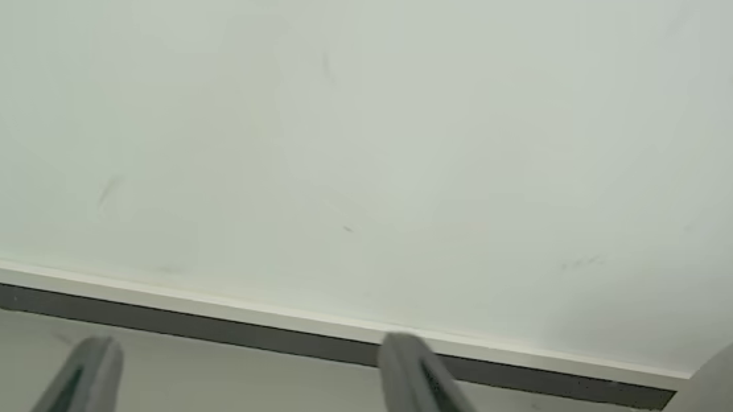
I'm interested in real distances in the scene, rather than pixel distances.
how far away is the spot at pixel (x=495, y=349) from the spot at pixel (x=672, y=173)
11.4 inches
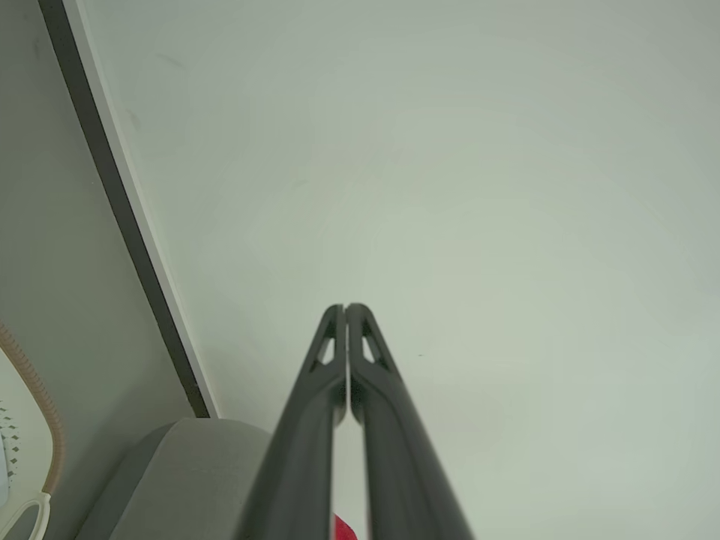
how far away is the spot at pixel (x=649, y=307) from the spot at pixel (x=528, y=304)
9.9 inches
